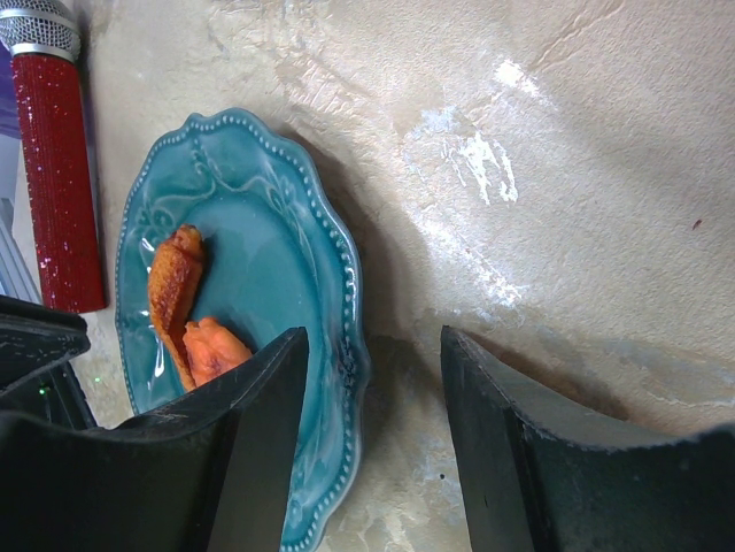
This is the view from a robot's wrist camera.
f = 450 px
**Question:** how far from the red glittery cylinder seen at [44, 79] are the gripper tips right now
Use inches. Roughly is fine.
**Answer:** It's 13 inches.

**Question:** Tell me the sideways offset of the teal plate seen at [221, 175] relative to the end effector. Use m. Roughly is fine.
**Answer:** About 0.07 metres to the left.

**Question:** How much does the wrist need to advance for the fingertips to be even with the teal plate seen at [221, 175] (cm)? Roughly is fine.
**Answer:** It's 8 centimetres.

